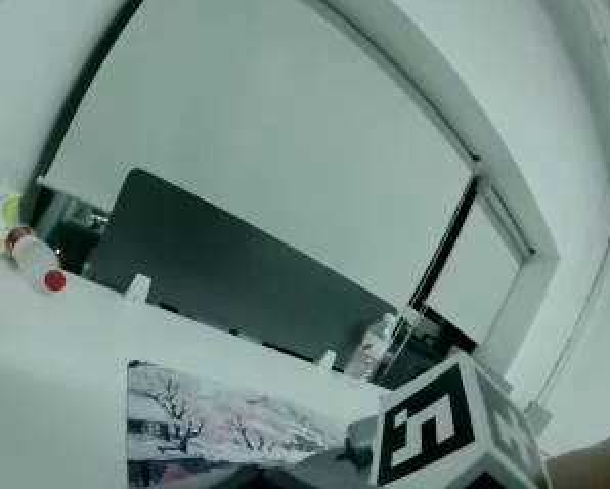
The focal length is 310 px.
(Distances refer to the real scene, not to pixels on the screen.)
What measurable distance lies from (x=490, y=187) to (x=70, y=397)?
166.0 cm

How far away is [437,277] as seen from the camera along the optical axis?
1383 mm

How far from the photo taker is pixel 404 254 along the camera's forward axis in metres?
1.175

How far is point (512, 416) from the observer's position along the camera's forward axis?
0.390 ft

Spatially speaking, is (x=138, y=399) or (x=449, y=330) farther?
(x=449, y=330)

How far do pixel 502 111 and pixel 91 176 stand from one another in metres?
1.402

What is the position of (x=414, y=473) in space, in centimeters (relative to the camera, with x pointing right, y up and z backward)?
(4.6, -8.7, -9.8)

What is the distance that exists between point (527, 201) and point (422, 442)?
1657 millimetres

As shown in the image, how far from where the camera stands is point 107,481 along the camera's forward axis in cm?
15.9

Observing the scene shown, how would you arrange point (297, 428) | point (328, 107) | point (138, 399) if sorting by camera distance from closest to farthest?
1. point (138, 399)
2. point (297, 428)
3. point (328, 107)

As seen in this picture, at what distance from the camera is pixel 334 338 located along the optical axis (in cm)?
82.8

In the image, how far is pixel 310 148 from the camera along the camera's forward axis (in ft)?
3.047

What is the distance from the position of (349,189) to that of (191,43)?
60.9 centimetres

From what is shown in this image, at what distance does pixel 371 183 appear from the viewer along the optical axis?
1.052 metres

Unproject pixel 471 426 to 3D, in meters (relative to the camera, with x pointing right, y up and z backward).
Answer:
(0.065, -0.064, -0.097)

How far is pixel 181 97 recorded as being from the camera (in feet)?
2.436

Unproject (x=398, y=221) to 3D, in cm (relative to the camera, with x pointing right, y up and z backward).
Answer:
(33.5, 8.7, -113.4)

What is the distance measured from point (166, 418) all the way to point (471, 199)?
154.0 centimetres

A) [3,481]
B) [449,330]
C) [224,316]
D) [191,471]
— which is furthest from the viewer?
[449,330]

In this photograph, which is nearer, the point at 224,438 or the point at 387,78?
the point at 224,438

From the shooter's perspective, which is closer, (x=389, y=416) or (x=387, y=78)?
(x=389, y=416)

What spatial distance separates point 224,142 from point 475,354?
1.770 m

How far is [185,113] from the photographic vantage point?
29.61 inches
